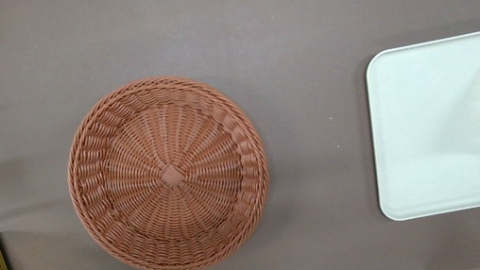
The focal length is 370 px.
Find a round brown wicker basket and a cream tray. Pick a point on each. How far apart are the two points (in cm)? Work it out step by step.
Round brown wicker basket: at (167, 177), depth ~ 57.7 cm
Cream tray: at (422, 127), depth ~ 56.2 cm
Gap in the image plane ~ 40.2 cm
Depth gap = 57.7 - 56.2 = 1.5 cm
Straight-line distance = sqrt(gap in the image plane**2 + depth gap**2) = sqrt(40.2**2 + 1.5**2) = 40.2 cm
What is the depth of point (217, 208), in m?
0.585
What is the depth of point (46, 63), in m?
0.556
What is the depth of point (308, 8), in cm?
53.2
